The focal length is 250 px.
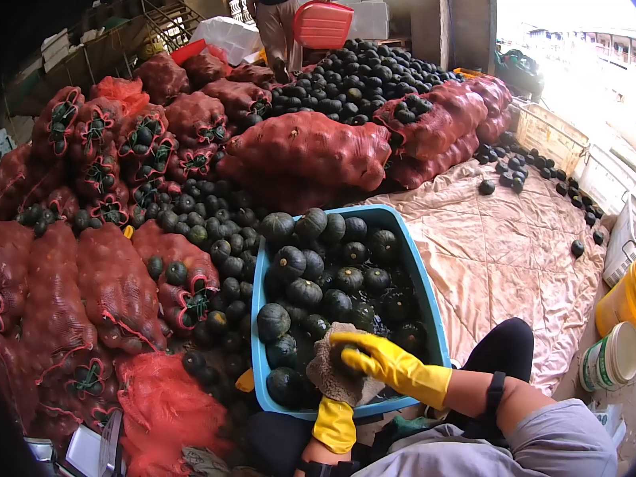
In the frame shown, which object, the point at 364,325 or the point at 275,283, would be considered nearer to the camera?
the point at 364,325

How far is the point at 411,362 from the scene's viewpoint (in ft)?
1.235

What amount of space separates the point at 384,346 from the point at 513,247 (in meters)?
0.953

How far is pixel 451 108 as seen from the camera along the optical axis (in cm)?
96.9

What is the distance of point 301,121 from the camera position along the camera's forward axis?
3.483 feet

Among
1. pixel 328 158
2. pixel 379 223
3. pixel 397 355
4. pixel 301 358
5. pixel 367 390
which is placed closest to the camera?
pixel 397 355

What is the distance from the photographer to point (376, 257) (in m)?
0.716

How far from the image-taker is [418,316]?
1.889 feet

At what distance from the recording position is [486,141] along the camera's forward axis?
1.236m

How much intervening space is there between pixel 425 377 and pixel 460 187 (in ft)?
3.606

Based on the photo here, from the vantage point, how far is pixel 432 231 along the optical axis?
40.48 inches

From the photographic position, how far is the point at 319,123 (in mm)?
1092

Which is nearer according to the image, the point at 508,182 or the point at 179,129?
the point at 508,182

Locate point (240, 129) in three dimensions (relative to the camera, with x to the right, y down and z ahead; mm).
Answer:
(-519, -710, 1441)

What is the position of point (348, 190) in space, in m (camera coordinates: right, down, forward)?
(0.145, -0.230, 1.140)

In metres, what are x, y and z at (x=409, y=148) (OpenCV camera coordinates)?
(0.438, -0.437, 1.066)

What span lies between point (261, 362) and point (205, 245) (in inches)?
25.78

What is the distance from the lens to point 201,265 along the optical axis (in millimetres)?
905

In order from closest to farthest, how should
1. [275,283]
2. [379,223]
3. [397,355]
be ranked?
[397,355], [275,283], [379,223]

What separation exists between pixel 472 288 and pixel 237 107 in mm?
1650

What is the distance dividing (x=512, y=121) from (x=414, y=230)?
152.0cm

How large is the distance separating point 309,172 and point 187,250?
640mm

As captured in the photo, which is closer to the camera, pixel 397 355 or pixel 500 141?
pixel 397 355
